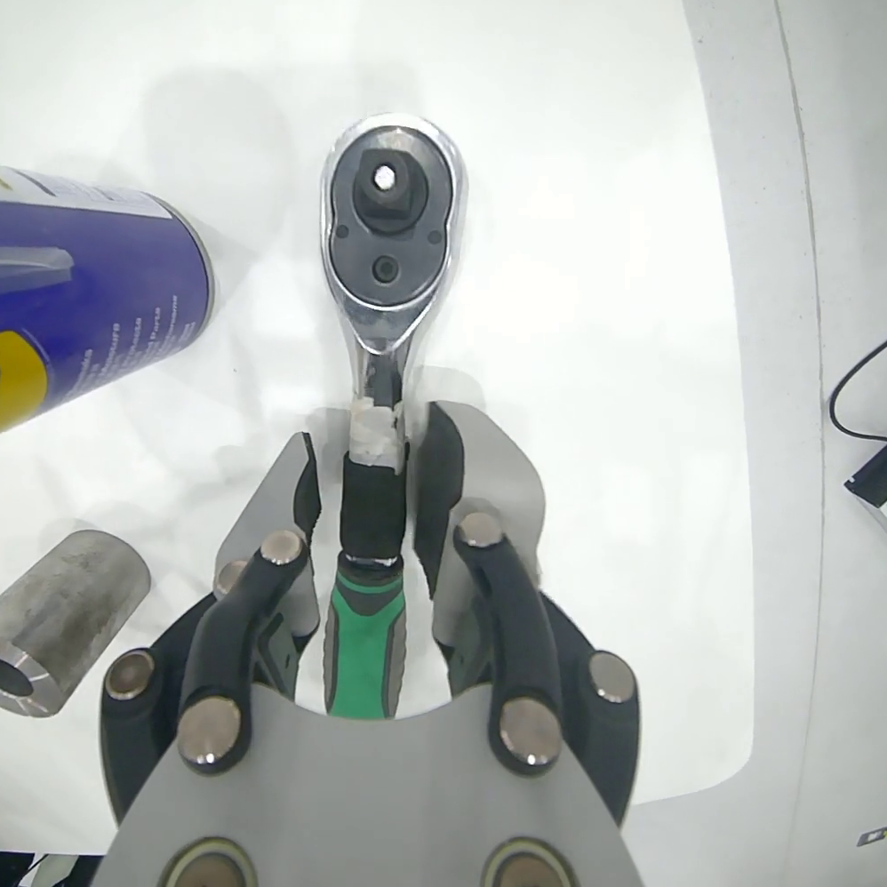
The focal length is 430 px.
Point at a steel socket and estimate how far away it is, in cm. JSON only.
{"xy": [49, 623], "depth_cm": 12.6}
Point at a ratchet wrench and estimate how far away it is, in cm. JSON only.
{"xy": [389, 241], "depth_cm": 8.8}
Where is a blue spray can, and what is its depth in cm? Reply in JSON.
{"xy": [3, 323], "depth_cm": 5.8}
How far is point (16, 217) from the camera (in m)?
0.062
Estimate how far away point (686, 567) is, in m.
0.144
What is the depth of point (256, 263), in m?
0.116
